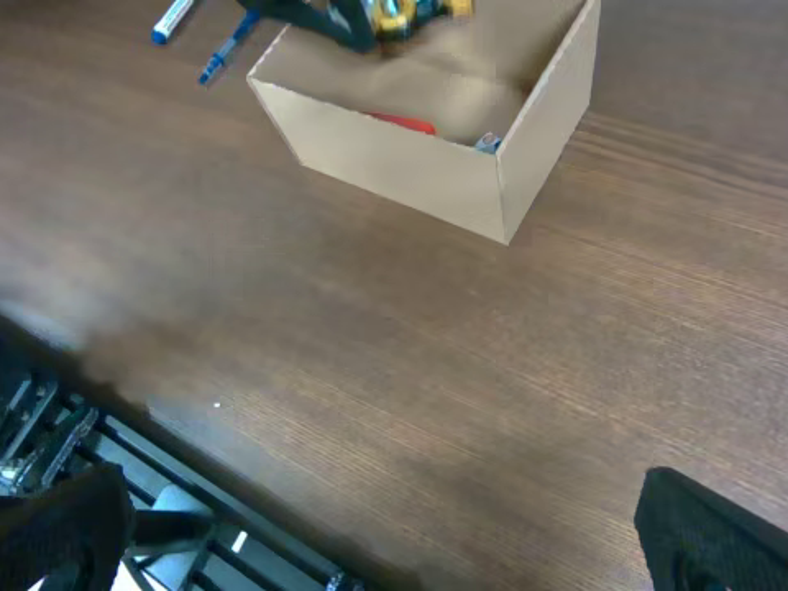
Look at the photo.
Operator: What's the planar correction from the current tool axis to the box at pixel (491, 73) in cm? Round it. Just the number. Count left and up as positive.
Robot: -8, 6
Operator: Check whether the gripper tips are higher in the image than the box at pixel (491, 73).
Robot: no
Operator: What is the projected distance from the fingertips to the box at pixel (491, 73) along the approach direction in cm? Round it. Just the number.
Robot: 39
